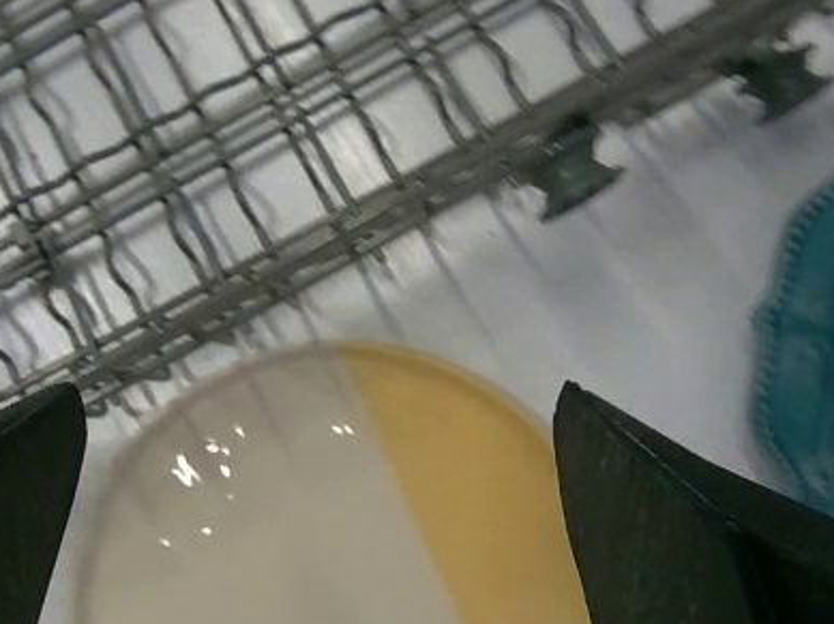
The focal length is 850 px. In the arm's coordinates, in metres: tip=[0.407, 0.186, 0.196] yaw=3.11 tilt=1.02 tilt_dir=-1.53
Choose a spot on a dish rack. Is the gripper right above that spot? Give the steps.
Dish rack: pixel (149, 50)
Going straight down, the gripper lands at: (391, 414)
Gap right in the picture ≈ -0.104 m
Gap up in the picture ≈ 0.153 m
Picture right, in the arm's axes = (cos(yaw), sin(yaw)) = (cos(3.11), sin(3.11)) = (-1.000, 0.032)
Picture up, in the arm's axes = (-sin(yaw), cos(yaw)) = (-0.032, -1.000)
Move = gap right × picture right + gap up × picture up = -0.104 × (-1.000, 0.032) + 0.153 × (-0.032, -1.000) = (0.099, -0.156) m
New position = tip + move = (0.407, 0.186) + (0.099, -0.156) = (0.506, 0.030) m
Distance to move = √(0.099² + (-0.156)²) = 0.185 m
Lined up (within 0.02 m)? 0.185 ≥ 0.02, so no
